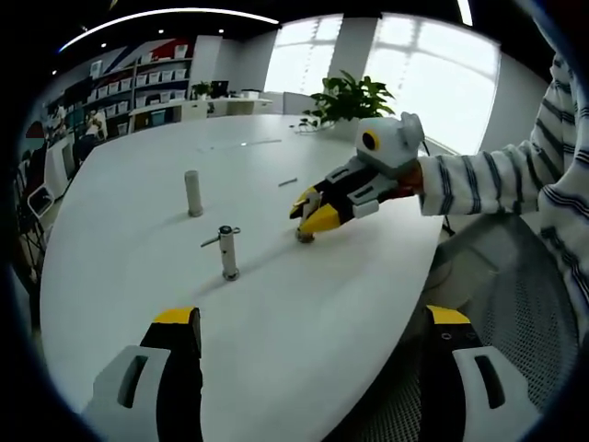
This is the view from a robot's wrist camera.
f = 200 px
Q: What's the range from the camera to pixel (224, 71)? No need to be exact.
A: ~141in.
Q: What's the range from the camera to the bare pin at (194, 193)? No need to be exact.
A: ~9in.
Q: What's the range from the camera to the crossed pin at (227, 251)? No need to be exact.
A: ~6in.
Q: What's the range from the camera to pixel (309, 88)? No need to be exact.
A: ~110in.
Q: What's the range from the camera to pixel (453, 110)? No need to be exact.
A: ~60in.
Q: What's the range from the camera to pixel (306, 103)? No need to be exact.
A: ~61in.
